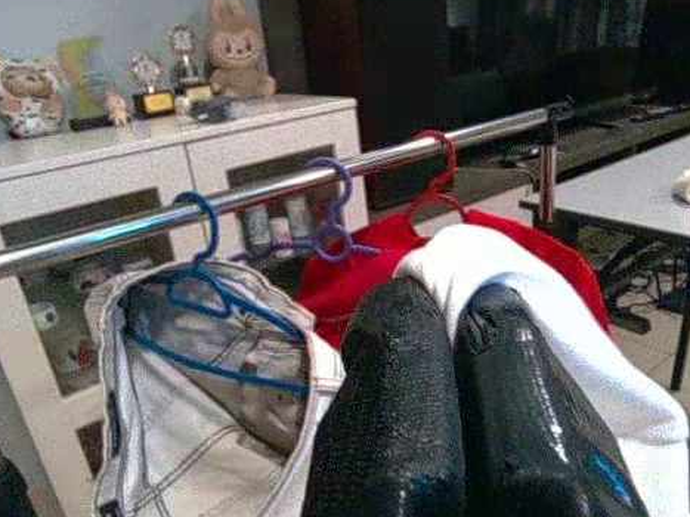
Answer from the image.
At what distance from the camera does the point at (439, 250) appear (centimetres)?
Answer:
Roughly 9 centimetres.
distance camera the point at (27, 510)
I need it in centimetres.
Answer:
Roughly 54 centimetres.
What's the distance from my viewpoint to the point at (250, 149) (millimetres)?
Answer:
Roughly 1137 millimetres.
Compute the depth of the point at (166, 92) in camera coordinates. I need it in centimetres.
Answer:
Roughly 136 centimetres.
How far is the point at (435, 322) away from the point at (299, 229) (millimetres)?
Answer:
Roughly 1274 millimetres.
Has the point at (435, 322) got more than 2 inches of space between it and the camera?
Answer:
Yes.
